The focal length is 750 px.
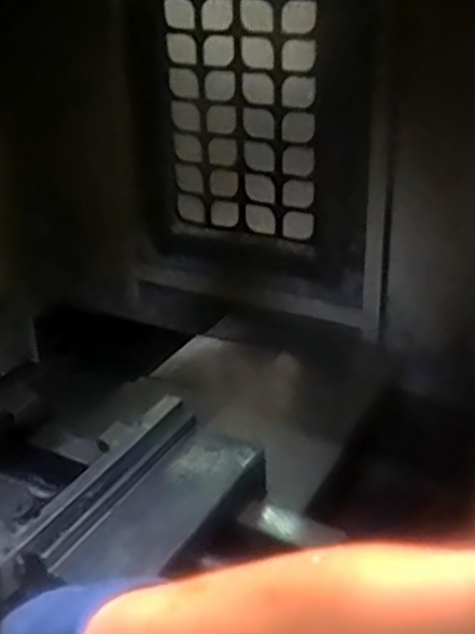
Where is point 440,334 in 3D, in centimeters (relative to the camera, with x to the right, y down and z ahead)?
(44.3, 3.8, 162.6)

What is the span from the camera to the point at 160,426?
1.018 metres

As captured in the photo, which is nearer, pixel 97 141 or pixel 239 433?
pixel 239 433

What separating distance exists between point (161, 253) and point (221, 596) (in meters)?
1.690

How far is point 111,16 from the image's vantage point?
180.7 centimetres

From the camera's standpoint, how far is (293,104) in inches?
66.09

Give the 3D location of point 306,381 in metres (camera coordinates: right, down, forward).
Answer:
(0.176, 0.163, 1.916)

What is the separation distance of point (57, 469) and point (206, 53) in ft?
3.610

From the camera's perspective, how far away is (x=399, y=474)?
1.752 meters

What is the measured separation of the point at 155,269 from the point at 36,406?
101.4 centimetres

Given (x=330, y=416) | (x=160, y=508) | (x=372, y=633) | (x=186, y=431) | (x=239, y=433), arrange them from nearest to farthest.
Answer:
1. (x=372, y=633)
2. (x=160, y=508)
3. (x=186, y=431)
4. (x=239, y=433)
5. (x=330, y=416)

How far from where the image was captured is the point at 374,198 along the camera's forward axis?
1.620m

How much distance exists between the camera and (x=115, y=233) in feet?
6.856

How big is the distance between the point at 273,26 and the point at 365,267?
1.938ft

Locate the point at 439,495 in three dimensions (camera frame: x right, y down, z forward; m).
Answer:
(0.455, 0.400, 1.701)

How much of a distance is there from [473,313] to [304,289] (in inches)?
18.77

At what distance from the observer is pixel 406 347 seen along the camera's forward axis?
5.640 feet

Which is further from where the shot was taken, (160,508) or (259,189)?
(259,189)

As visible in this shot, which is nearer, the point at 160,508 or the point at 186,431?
the point at 160,508

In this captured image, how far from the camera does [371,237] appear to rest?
65.92 inches

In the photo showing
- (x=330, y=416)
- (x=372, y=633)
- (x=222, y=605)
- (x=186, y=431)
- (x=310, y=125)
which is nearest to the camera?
(x=372, y=633)

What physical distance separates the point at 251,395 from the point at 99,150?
773mm

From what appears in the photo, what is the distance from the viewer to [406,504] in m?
1.735
